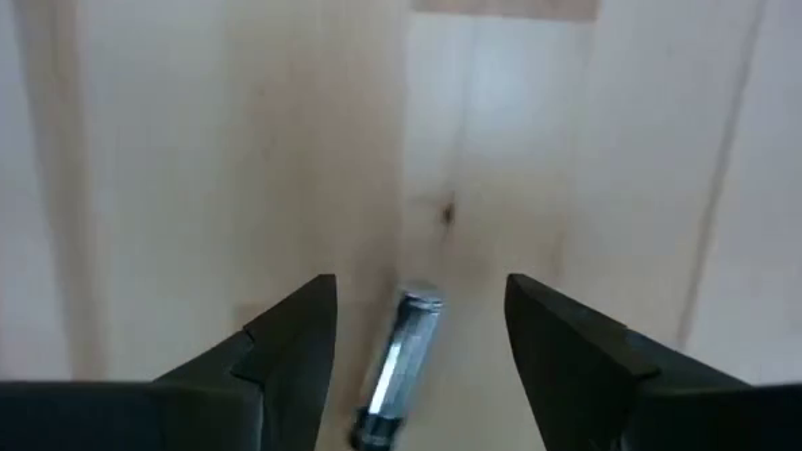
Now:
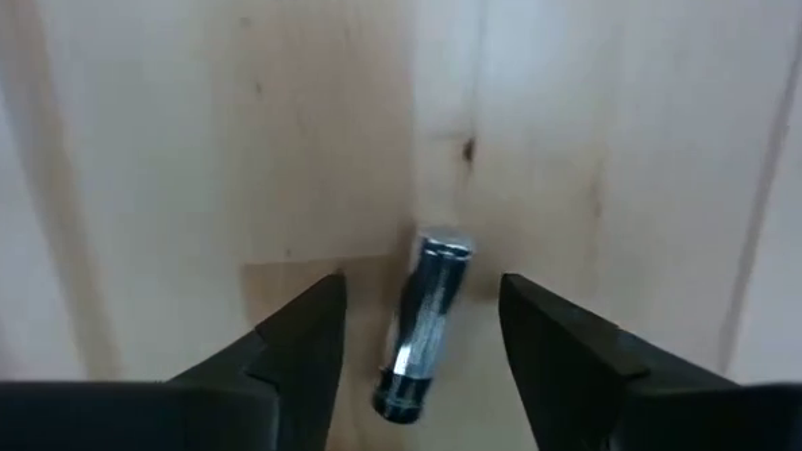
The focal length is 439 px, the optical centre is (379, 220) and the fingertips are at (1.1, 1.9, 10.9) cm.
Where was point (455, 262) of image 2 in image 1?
[431, 314]
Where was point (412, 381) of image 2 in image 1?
[385, 420]
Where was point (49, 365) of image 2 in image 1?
[38, 368]
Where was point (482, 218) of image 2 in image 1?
[457, 275]
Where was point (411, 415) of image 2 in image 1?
out of view
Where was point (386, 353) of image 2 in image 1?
[363, 393]
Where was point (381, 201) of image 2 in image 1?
[367, 255]
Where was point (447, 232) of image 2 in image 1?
[425, 287]
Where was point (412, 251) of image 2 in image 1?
[391, 302]
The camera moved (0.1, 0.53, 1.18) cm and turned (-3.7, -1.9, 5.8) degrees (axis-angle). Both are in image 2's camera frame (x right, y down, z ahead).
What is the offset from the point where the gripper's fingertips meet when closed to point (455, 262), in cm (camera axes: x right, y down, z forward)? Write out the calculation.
In image 1: (431, 314)
Lens distortion: small
Corrected for the turn = (431, 314) rotated by (3.7, 1.9, -5.8) degrees = (453, 279)
Shift in y = 279 − 262 = 17 px
Pixels from centre = 279 − 220 = 59 px
Depth = (focal length × move down − pixels from centre × move ahead) ÷ shift = (439 × 0.53 − 59 × 1.18) ÷ 17 = (232.67 − 69.62) ÷ 17 = 163.05 ÷ 17 = 9.6 cm
Right of the camera = (x − centre x) × depth ÷ focal length = (455 − 379) × 9.6 ÷ 439 = 1.7 cm
Down from the camera = (y − centre y) × depth ÷ focal length = (262 − 220) × 9.6 ÷ 439 = 0.9 cm
Offset = (right, down, depth) − fingertips = (1.7, 0.9, 9.6) − (1.1, 1.9, 10.9) = (0.6, -1.0, -1.3) cm
If I closed now, would that point be between the fingertips? maybe
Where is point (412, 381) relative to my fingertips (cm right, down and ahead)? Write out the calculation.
In image 1: (385, 420)
Lens distortion: small
Corrected for the turn = (385, 420) rotated by (3.7, 1.9, -5.8) degrees = (417, 385)
Shift in x = 417 − 412 = 5 px, too small to triangulate
Estimated depth ≈ 10.2 cm
Right of the camera = (x − centre x) × depth ÷ focal length = (412 − 379) × 10.2 ÷ 439 = 0.8 cm
Down from the camera = (y − centre y) × depth ÷ focal length = (381 − 220) × 10.2 ÷ 439 = 3.7 cm
Offset = (right, down, depth) − fingertips = (0.8, 3.7, 10.2) − (1.1, 1.9, 10.9) = (-0.3, 1.8, -0.7) cm
If I closed now, would that point be between the fingertips? maybe
